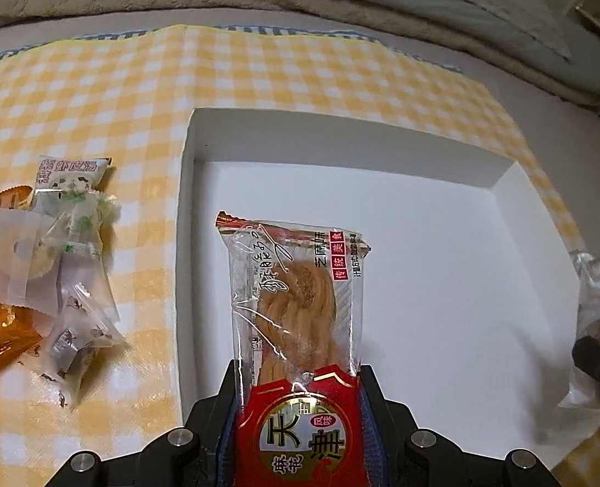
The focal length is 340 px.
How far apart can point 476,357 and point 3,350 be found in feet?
0.950

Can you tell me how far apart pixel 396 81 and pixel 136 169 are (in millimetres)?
300

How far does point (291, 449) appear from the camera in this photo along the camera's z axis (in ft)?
0.274

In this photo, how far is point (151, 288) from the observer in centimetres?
18.2

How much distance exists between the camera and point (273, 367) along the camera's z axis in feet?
0.312

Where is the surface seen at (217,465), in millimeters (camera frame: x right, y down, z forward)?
(-19, 50, 66)

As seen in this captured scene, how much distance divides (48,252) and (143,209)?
68mm

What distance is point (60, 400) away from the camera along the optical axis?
0.440 feet

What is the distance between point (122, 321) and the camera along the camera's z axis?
167 millimetres

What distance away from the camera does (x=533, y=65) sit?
24.75 inches

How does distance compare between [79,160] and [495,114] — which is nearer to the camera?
[79,160]

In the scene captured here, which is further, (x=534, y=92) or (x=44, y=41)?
(x=534, y=92)

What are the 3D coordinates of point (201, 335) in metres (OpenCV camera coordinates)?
(-0.050, 0.046, 0.167)

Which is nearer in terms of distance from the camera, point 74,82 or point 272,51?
point 74,82

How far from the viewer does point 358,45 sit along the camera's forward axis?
40.2 cm

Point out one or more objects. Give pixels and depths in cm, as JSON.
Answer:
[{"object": "white tray", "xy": [453, 243], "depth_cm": 24.8}, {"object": "yellow checked cloth", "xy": [276, 73], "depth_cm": 32.7}]

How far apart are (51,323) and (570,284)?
1.217 feet

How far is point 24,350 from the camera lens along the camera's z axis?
141 millimetres
